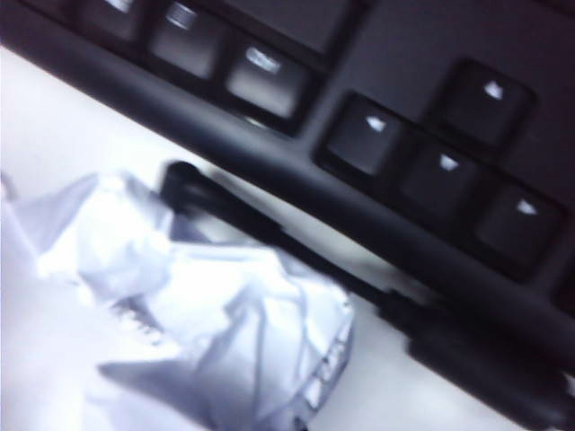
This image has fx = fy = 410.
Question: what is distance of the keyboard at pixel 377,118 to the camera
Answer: 0.101 metres.

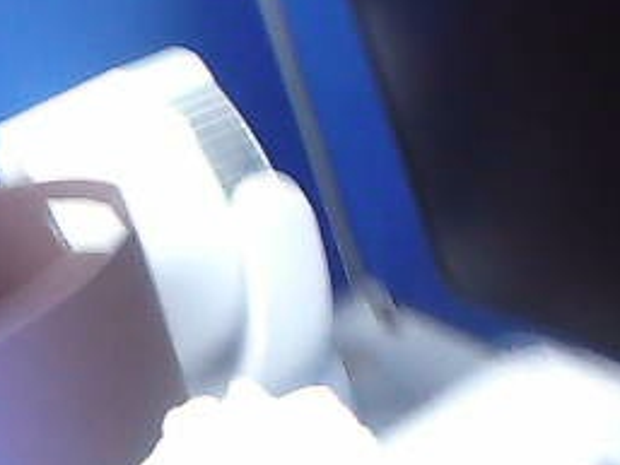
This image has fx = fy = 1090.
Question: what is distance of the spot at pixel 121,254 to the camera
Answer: 0.434 metres.

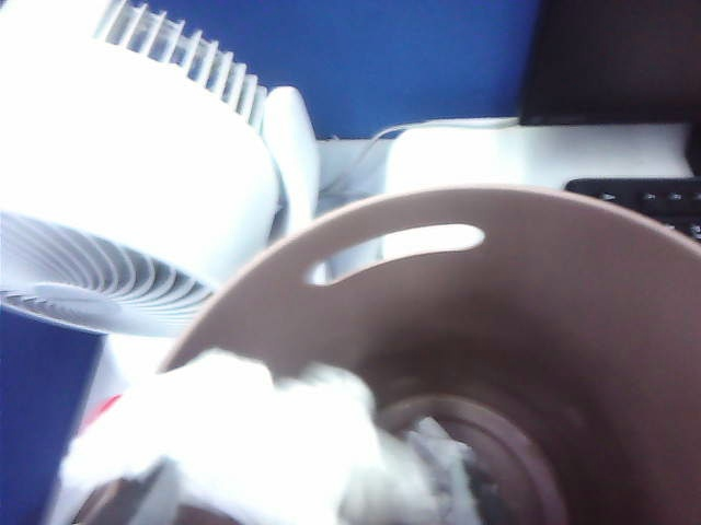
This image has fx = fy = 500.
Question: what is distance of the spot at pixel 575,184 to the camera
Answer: 0.417 metres.

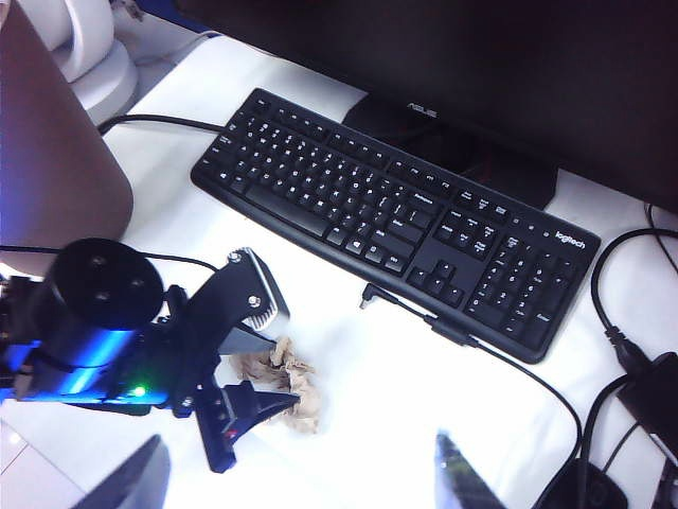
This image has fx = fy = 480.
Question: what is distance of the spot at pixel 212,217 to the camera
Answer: 0.579 metres.

